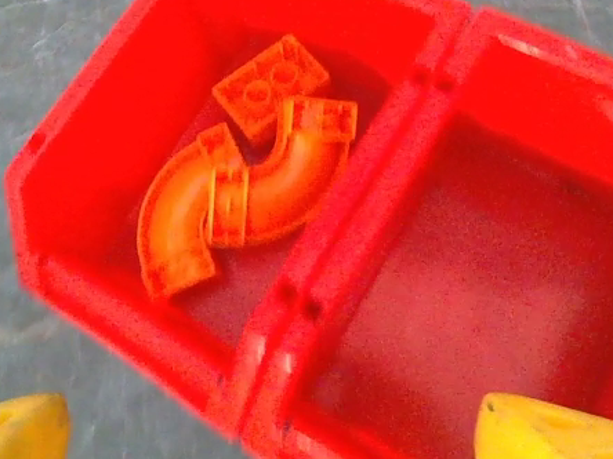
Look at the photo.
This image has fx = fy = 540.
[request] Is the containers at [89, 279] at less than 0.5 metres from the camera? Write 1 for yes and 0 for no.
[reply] 1
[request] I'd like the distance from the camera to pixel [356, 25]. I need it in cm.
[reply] Around 22.6 centimetres
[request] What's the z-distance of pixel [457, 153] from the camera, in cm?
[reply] Around 25.8 centimetres
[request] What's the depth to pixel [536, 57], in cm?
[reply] Around 18.6 centimetres
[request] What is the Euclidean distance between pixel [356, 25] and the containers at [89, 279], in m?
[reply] Around 0.155 metres
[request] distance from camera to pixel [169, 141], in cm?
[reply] Around 26.4 centimetres
